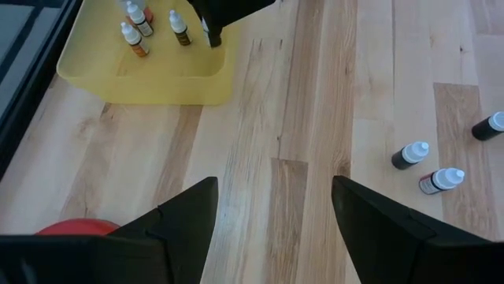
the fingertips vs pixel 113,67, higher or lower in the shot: lower
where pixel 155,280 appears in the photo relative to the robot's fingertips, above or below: below
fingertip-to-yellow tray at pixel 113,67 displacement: left by 20cm, then up by 4cm, then forward by 26cm
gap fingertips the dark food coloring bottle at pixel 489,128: 26cm
